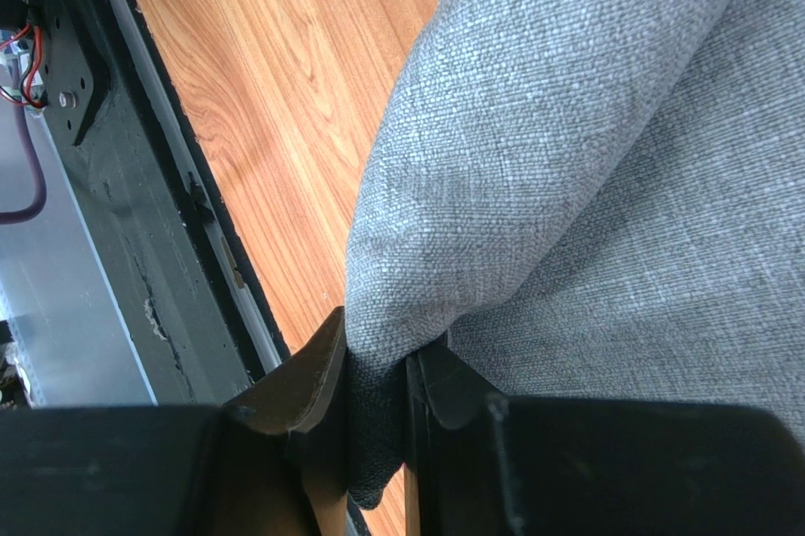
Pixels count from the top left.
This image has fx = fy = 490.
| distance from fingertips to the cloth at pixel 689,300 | 0.08m |
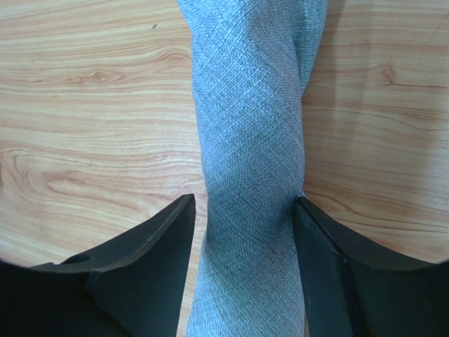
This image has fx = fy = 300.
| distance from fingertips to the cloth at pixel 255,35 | 0.08m |
